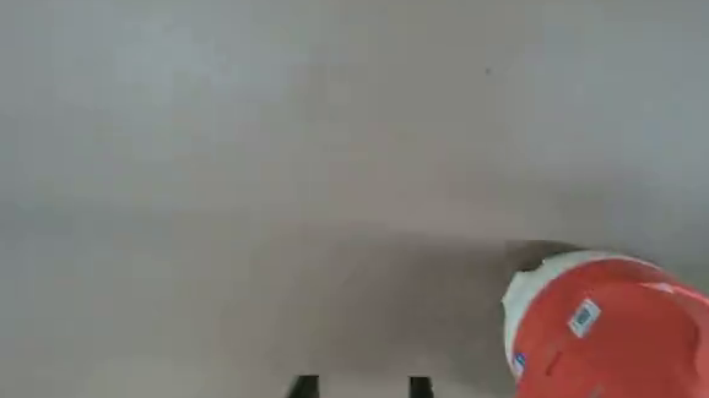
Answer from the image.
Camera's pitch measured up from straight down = 10 degrees
